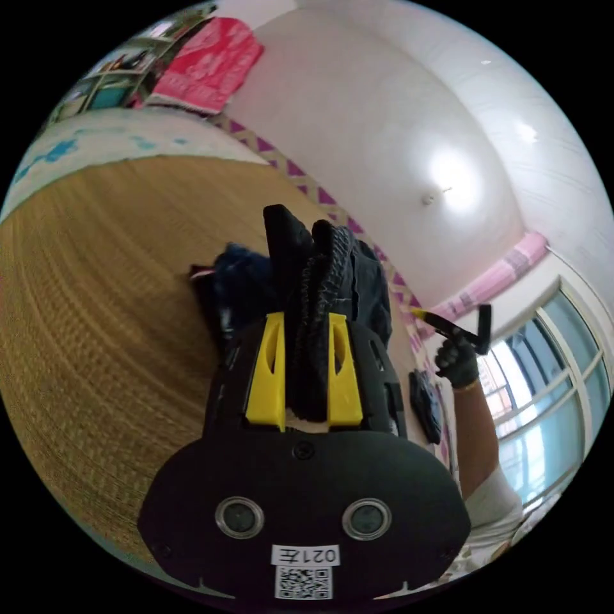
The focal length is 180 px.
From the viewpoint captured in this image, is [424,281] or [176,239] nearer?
[176,239]

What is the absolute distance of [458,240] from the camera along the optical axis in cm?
166.7

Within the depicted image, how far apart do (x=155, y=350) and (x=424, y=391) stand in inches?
44.28

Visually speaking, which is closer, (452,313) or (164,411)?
(164,411)

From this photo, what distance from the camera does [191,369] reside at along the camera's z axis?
10.22 inches

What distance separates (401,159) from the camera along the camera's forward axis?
50.95 inches

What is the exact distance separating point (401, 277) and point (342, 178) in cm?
141.2

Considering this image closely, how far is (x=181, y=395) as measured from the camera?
22.6 cm

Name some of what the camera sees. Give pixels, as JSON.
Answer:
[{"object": "jeans", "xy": [320, 282]}]

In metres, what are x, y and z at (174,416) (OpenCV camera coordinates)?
(-0.206, 0.157, 0.199)

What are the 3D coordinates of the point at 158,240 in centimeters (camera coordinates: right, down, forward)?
(-36.1, -16.9, 32.0)

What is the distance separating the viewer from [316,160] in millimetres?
1493

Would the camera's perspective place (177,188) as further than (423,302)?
No

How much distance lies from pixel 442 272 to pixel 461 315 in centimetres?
62.4

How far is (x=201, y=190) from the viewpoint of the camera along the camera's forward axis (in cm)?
53.3

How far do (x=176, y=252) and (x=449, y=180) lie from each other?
2398mm

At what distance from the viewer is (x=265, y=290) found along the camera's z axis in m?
0.334

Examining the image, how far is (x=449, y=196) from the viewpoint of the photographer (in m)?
1.387
